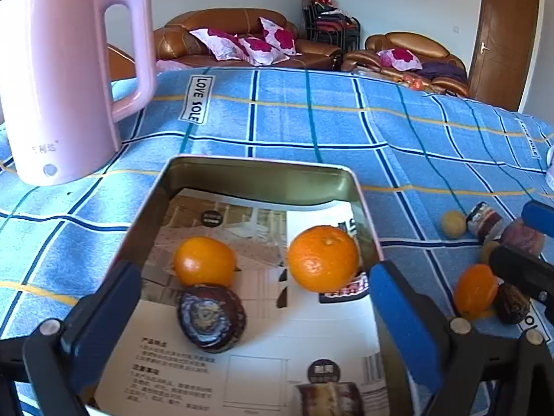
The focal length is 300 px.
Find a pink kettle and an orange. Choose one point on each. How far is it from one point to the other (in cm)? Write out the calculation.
Pink kettle: pixel (60, 112), depth ≈ 24.8 cm
Orange: pixel (323, 258), depth ≈ 17.0 cm
Gap in the image plane ≈ 26.1 cm
Depth gap = 24.8 - 17.0 = 7.8 cm
Distance = √(gap in the image plane² + depth gap²) = √(26.1² + 7.8²) = 27.2 cm
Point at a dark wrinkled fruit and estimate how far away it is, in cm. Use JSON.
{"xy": [212, 317], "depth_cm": 14.3}
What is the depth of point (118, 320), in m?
0.085
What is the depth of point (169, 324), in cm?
16.0
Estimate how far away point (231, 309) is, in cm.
14.4
